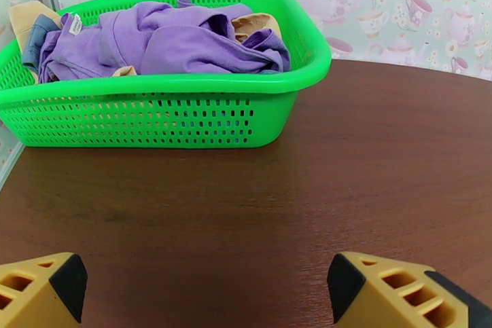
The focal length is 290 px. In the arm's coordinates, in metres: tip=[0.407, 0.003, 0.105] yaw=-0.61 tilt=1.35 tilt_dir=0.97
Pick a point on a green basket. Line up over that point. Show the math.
Green basket: at (155, 119)
Spot straight below the gripper: (222, 320)
Offset right in the image ≈ -0.048 m
Offset up in the image ≈ 0.142 m
Image right, in the arm's axes = (cos(yaw), sin(yaw)) = (cos(-0.61), sin(-0.61)) = (0.820, -0.573)
Image up, in the arm's axes = (-sin(yaw), cos(yaw)) = (0.573, 0.820)
Move = offset right * image right + offset up * image up = -0.048 * (0.820, -0.573) + 0.142 * (0.573, 0.820) = (0.042, 0.144) m
New position = tip + move = (0.407, 0.003) + (0.042, 0.144) = (0.449, 0.147) m
Length of the move = sqrt(0.042^2 + 0.144^2) = 0.150 m
Lined up already (within 0.02 m)? 0.150 >= 0.02, so no
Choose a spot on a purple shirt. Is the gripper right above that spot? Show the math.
Purple shirt: at (189, 44)
Spot straight below the gripper: (222, 320)
Offset right in the image ≈ -0.018 m
Offset up in the image ≈ 0.180 m
Image right, in the arm's axes = (cos(yaw), sin(yaw)) = (cos(-0.61), sin(-0.61)) = (0.820, -0.573)
Image up, in the arm's axes = (-sin(yaw), cos(yaw)) = (0.573, 0.820)
Move = offset right * image right + offset up * image up = -0.018 * (0.820, -0.573) + 0.180 * (0.573, 0.820) = (0.088, 0.158) m
New position = tip + move = (0.407, 0.003) + (0.088, 0.158) = (0.495, 0.161) m
Length of the move = sqrt(0.088^2 + 0.158^2) = 0.181 m
Lined up (within 0.02 m)? 0.181 >= 0.02, so no
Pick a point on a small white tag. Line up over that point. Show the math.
Small white tag: at (75, 24)
Spot straight below the gripper: (222, 320)
Offset right in the image ≈ -0.162 m
Offset up in the image ≈ 0.270 m
Image right, in the arm's axes = (cos(yaw), sin(yaw)) = (cos(-0.61), sin(-0.61)) = (0.820, -0.573)
Image up, in the arm's axes = (-sin(yaw), cos(yaw)) = (0.573, 0.820)
Move = offset right * image right + offset up * image up = -0.162 * (0.820, -0.573) + 0.270 * (0.573, 0.820) = (0.022, 0.314) m
New position = tip + move = (0.407, 0.003) + (0.022, 0.314) = (0.429, 0.317) m
Length of the move = sqrt(0.022^2 + 0.314^2) = 0.315 m
Lined up already (within 0.02 m)? 0.315 >= 0.02, so no
